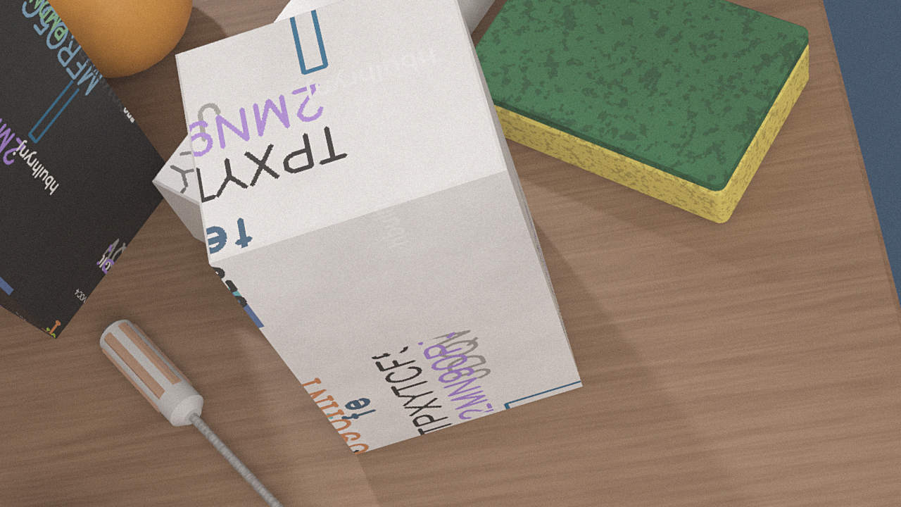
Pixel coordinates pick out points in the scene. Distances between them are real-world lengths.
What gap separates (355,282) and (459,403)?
87 millimetres

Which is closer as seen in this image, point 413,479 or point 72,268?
point 413,479

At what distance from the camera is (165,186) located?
0.477m

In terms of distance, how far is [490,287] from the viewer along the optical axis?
0.389 meters

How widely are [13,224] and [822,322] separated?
0.252 metres

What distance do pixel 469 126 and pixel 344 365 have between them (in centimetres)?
9.0

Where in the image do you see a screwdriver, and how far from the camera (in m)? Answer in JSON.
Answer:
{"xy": [167, 389], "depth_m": 0.471}

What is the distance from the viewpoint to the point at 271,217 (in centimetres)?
35.1

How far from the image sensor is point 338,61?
1.208ft

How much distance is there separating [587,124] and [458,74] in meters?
0.117

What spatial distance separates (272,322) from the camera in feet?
1.244

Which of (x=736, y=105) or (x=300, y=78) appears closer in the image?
(x=300, y=78)

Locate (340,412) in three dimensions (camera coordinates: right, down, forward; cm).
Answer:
(-3.2, 4.7, 43.3)

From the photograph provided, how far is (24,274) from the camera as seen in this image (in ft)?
1.565

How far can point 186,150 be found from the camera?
1.579ft

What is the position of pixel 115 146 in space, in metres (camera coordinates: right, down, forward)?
(-0.111, -0.035, 0.489)

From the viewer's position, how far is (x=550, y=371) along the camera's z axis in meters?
0.441

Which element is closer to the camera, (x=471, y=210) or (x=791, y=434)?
(x=471, y=210)
